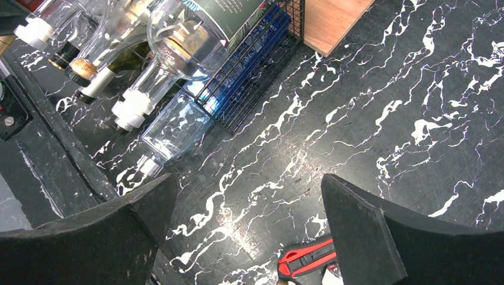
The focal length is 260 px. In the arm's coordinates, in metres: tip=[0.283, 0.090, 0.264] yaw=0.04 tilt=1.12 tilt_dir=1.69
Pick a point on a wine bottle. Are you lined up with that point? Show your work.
Wine bottle: pixel (189, 40)
Going straight down, the gripper lands at: (276, 195)
Gap right in the image ≈ -0.070 m
Gap up in the image ≈ 0.146 m
Image right, in the arm's axes = (cos(yaw), sin(yaw)) = (cos(0.04), sin(0.04)) = (0.999, 0.040)
Image up, in the arm's axes = (-sin(yaw), cos(yaw)) = (-0.040, 0.999)
Move = gap right × image right + gap up × image up = -0.070 × (0.999, 0.040) + 0.146 × (-0.040, 0.999) = (-0.076, 0.143) m
Target = tip + move = (0.283, 0.090) + (-0.076, 0.143) = (0.207, 0.233) m
Length of the move = √((-0.076)² + 0.143²) = 0.162 m
Lined up (within 0.02 m)? 0.162 ≥ 0.02, so no
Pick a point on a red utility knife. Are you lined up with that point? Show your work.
Red utility knife: pixel (305, 257)
Going straight down, the gripper lands at: (276, 195)
Gap right in the image ≈ 0.039 m
Gap up in the image ≈ -0.085 m
Image right, in the arm's axes = (cos(yaw), sin(yaw)) = (cos(0.04), sin(0.04)) = (0.999, 0.040)
Image up, in the arm's axes = (-sin(yaw), cos(yaw)) = (-0.040, 0.999)
Move = gap right × image right + gap up × image up = 0.039 × (0.999, 0.040) + (-0.085) × (-0.040, 0.999) = (0.042, -0.083) m
Target = tip + move = (0.283, 0.090) + (0.042, -0.083) = (0.325, 0.007) m
Length of the move = √(0.042² + (-0.083)²) = 0.093 m
Lined up (within 0.02 m)? 0.093 ≥ 0.02, so no
